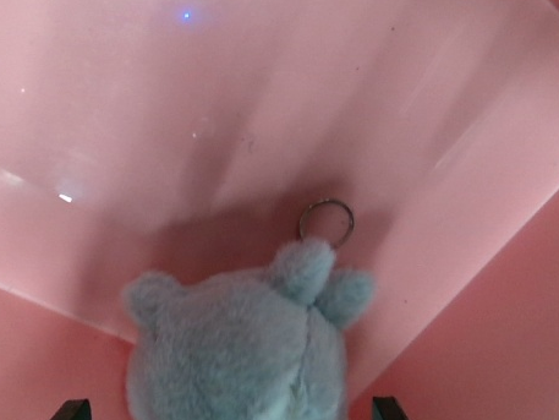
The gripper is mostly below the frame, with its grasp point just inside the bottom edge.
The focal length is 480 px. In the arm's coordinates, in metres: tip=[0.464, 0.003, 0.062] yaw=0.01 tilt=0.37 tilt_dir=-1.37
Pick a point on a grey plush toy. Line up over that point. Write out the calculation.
Grey plush toy: pixel (237, 397)
Where the gripper would land: (232, 405)
Offset right in the picture: about 0.002 m
Offset up in the picture: about 0.002 m
Picture right, in the arm's axes = (cos(yaw), sin(yaw)) = (cos(0.01), sin(0.01)) = (1.000, 0.010)
Picture up, in the arm's axes = (-sin(yaw), cos(yaw)) = (-0.010, 1.000)
Move = offset right * picture right + offset up * picture up = 0.002 * (1.000, 0.010) + 0.002 * (-0.010, 1.000) = (0.002, 0.002) m
Goal = tip + move = (0.464, 0.003) + (0.002, 0.002) = (0.466, 0.005) m
Length of the move = sqrt(0.002^2 + 0.002^2) = 0.003 m
Lined up already (within 0.02 m)? 0.003 < 0.02, so yes
